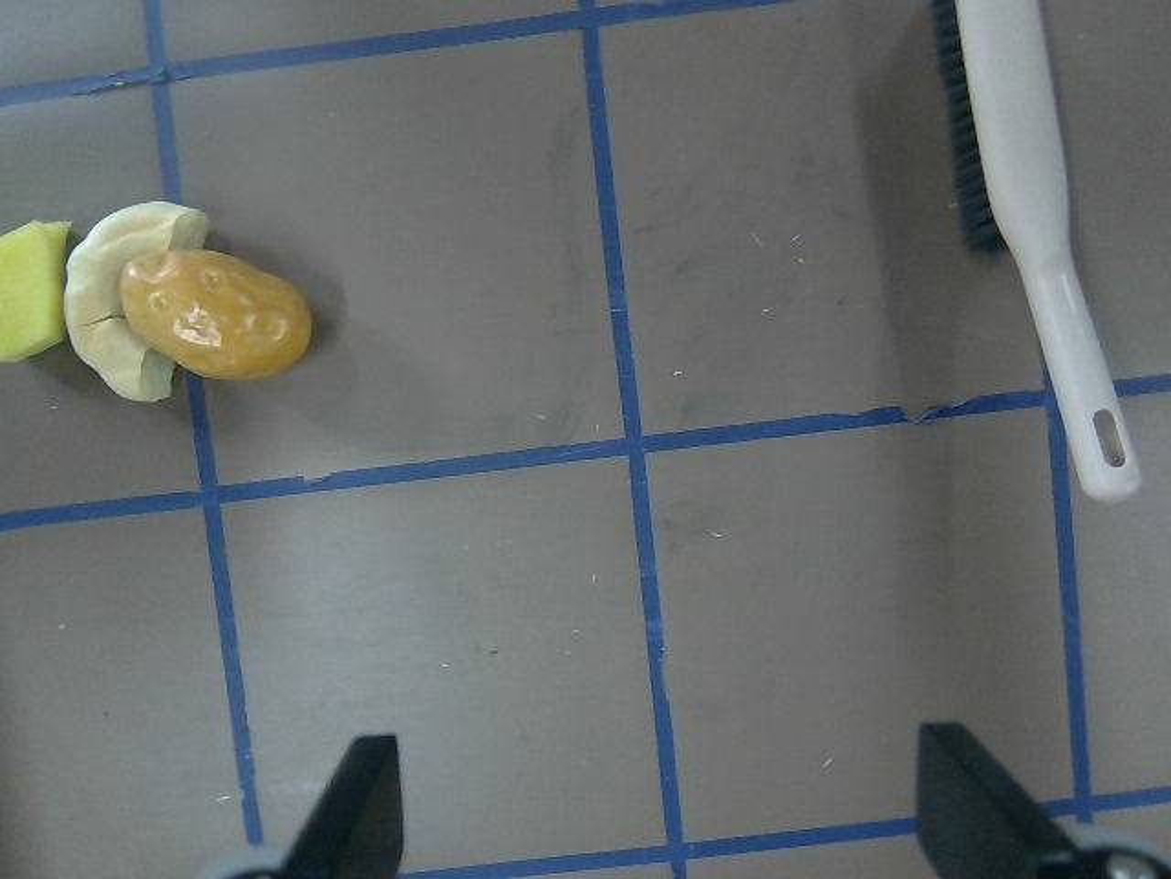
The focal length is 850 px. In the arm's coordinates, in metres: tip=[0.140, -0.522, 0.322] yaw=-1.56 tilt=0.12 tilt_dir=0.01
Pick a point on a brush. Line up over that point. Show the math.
Brush: pixel (990, 41)
Going straight down, the gripper lands at: (617, 551)
Gap right in the image ≈ 0.188 m
Gap up in the image ≈ 0.253 m
Image right, in the arm's axes = (cos(yaw), sin(yaw)) = (cos(-1.56), sin(-1.56)) = (0.011, -1.000)
Image up, in the arm's axes = (-sin(yaw), cos(yaw)) = (1.000, 0.011)
Move = gap right × image right + gap up × image up = 0.188 × (0.011, -1.000) + 0.253 × (1.000, 0.011) = (0.255, -0.185) m
Goal = tip + move = (0.140, -0.522) + (0.255, -0.185) = (0.395, -0.707) m
Length of the move = √(0.255² + (-0.185)²) = 0.315 m
Lined up already (within 0.02 m)? 0.315 ≥ 0.02, so no
